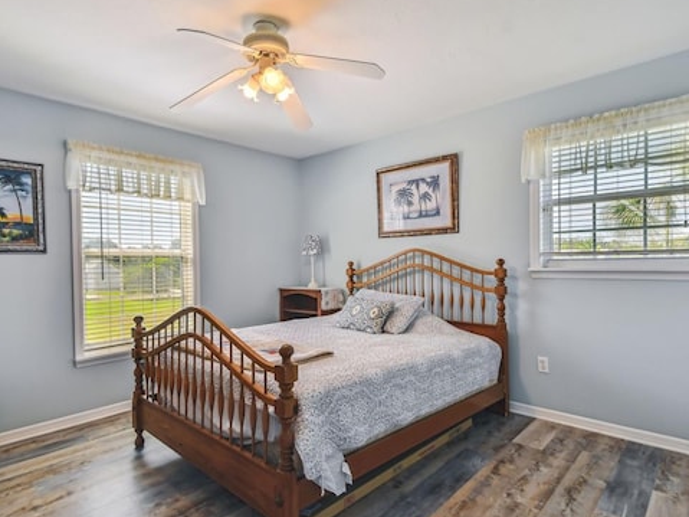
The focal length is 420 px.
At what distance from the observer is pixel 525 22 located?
228 cm

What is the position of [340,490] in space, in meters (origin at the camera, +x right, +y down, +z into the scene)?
(-0.02, 1.01, 1.80)

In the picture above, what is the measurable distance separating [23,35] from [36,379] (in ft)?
7.54

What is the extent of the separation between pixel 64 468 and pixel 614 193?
4.01 m

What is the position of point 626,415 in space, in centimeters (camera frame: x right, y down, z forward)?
(191, 107, 294)

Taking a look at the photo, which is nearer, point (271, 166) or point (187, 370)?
point (187, 370)

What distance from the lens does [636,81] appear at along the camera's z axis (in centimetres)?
290

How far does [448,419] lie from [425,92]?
2.32 m

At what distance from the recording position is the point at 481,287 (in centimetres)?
347

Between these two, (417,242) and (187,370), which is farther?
(417,242)

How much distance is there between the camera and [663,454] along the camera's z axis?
2.72 m

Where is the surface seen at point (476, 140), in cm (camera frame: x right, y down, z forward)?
(111, -100, 359)

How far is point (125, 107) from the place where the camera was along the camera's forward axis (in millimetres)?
3247

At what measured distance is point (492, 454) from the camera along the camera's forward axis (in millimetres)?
2717

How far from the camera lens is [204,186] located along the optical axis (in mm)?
4013

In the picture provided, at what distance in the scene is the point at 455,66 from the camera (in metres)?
2.77

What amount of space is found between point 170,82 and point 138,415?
89.9 inches

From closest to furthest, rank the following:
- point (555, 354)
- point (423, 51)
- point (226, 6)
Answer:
point (226, 6), point (423, 51), point (555, 354)

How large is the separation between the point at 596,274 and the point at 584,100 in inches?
49.1

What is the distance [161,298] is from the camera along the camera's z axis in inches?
145

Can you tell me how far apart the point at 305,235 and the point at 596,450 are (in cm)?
340

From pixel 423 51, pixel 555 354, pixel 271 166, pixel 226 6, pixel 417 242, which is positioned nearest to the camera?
pixel 226 6

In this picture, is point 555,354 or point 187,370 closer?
point 187,370
